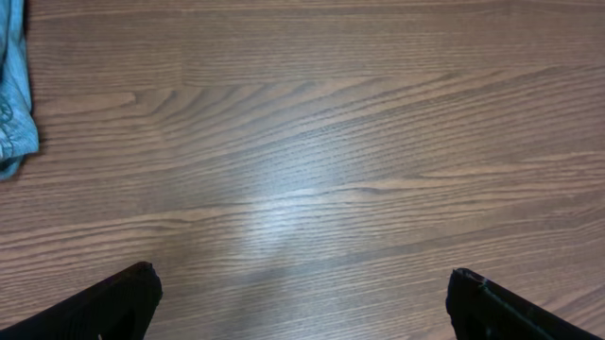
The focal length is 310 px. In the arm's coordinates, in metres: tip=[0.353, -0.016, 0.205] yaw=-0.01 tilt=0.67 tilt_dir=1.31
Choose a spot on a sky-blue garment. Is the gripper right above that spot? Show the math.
Sky-blue garment: at (17, 127)
Going straight down, the gripper lands at: (261, 245)
Offset right in the image ~ -0.205 m
Offset up in the image ~ 0.096 m
Image right, in the arm's axes = (cos(yaw), sin(yaw)) = (cos(-0.01), sin(-0.01)) = (1.000, -0.010)
Image up, in the arm's axes = (-sin(yaw), cos(yaw)) = (0.010, 1.000)
Move = offset right * image right + offset up * image up = -0.205 * (1.000, -0.010) + 0.096 * (0.010, 1.000) = (-0.204, 0.098) m
New position = tip + move = (0.353, -0.016) + (-0.204, 0.098) = (0.149, 0.082) m
Length of the move = sqrt((-0.204)**2 + 0.098**2) = 0.226 m
Lined up (within 0.02 m)? 0.226 >= 0.02, so no
